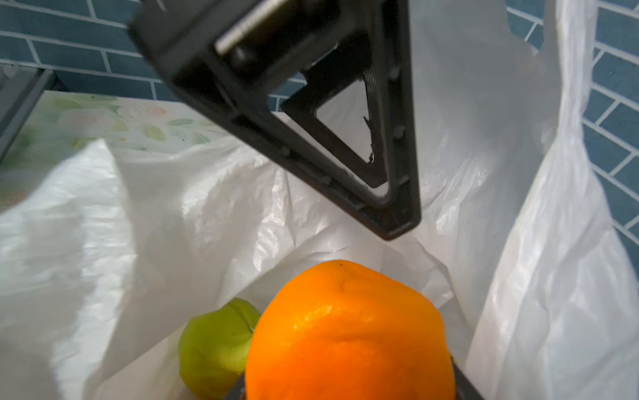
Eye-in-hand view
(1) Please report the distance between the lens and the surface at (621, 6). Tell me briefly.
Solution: Approximately 34 centimetres.
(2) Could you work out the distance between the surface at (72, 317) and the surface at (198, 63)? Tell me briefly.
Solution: Around 9 centimetres.
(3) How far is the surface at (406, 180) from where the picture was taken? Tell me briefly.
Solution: The depth is 9 centimetres.
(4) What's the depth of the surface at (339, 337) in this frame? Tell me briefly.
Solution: I'd estimate 7 centimetres.
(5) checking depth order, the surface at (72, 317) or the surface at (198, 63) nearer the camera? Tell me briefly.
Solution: The nearer one is the surface at (198, 63).
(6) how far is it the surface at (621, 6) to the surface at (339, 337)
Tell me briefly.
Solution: I'd say 58 centimetres.
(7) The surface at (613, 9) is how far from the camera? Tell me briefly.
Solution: Close to 35 centimetres.
